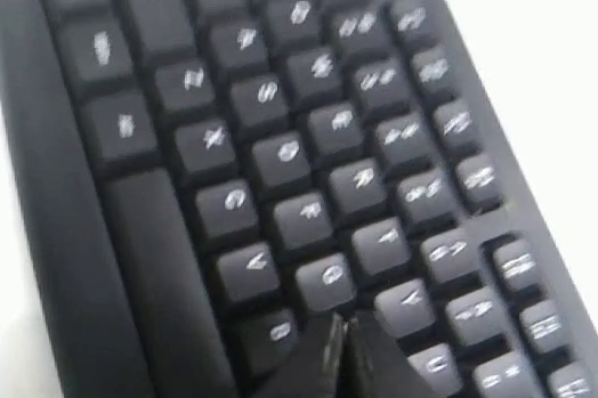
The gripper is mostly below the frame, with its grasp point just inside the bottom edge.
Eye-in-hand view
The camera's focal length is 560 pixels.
How far is the keyboard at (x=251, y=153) in front of your fingers, counting only the direction they point? (Unit: cm) No need to be exact. Approximately 6 cm.
Can you confirm the keyboard lies to the right of the end effector? No.
